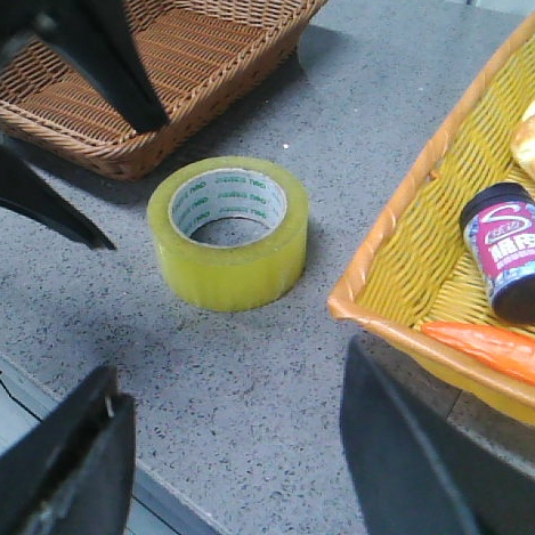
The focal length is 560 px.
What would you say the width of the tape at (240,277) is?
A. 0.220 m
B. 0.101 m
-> B
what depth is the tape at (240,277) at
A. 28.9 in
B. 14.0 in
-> B
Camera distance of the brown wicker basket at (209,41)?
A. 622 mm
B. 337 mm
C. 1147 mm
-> A
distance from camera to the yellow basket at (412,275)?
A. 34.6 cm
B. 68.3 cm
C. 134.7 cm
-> A
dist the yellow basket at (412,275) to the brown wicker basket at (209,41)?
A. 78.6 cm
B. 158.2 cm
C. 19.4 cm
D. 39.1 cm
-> D
